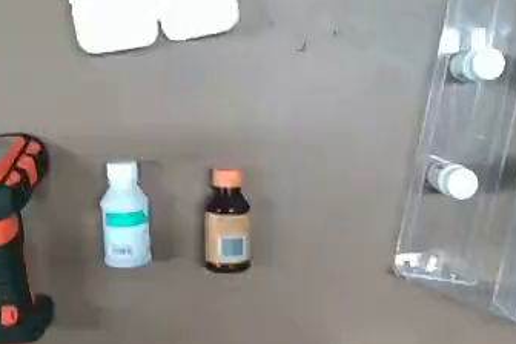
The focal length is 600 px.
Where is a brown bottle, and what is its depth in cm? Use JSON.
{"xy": [226, 208], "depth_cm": 56.1}
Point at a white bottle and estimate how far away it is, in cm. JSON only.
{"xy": [125, 205], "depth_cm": 55.8}
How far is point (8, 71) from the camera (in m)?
0.571
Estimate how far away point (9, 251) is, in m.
0.525
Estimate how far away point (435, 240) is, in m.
0.599
